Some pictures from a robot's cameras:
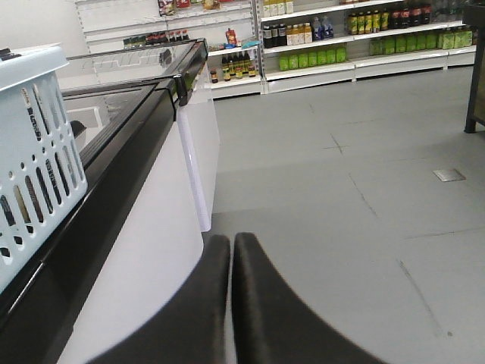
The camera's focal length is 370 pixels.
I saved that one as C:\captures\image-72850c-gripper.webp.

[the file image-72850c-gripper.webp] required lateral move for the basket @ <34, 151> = Left.
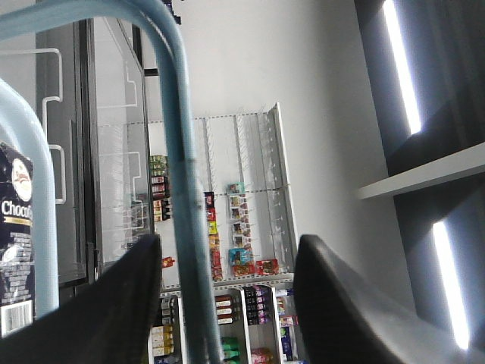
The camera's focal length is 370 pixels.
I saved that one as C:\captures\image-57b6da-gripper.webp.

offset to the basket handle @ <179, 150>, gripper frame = Left by 0.6 in; up by 1.4 in; forward by 0.0 in.
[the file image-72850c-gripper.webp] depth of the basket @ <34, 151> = 12.6 in.
